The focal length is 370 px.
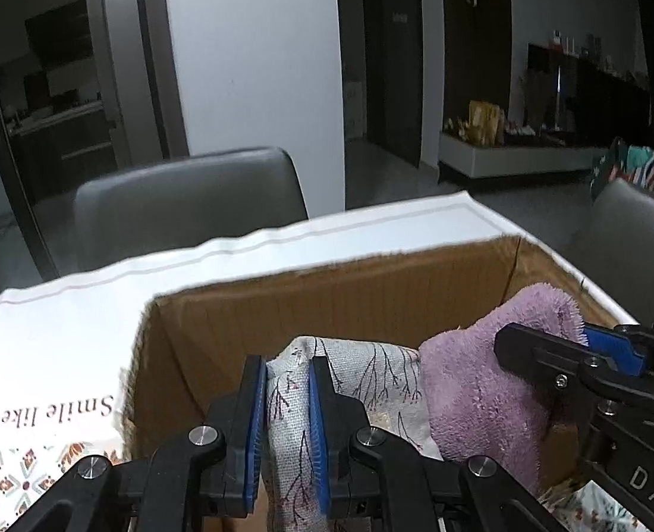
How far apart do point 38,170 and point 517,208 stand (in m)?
3.82

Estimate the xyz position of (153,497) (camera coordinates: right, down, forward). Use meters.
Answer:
(-0.031, 0.043, 0.053)

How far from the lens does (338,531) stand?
0.09 metres

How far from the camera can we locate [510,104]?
7.896 feet

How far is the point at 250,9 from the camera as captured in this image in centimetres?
97.6

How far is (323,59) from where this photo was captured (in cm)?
116.1

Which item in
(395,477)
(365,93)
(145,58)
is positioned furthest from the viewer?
(365,93)

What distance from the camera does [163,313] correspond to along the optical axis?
173 mm

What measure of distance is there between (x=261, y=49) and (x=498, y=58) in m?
2.01

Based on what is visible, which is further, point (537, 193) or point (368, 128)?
point (368, 128)

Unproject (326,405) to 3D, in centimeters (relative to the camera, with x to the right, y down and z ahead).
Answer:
(0.0, 3.7, 9.2)

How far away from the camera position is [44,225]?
7.160 feet

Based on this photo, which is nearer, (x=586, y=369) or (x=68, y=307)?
(x=586, y=369)

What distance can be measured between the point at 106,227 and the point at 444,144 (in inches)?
91.40

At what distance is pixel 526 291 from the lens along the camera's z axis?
131 millimetres

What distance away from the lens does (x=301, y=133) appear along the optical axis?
1.29m

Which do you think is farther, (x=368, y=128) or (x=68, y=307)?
(x=368, y=128)

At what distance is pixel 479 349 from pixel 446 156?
248.1 centimetres

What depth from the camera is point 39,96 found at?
2.32 m

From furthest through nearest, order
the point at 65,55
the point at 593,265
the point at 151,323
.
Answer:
the point at 65,55 → the point at 593,265 → the point at 151,323

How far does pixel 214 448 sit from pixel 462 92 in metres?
2.68

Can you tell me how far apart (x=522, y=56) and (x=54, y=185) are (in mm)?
4035

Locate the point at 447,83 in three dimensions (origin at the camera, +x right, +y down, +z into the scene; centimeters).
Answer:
(84.2, -122.7, 216.5)
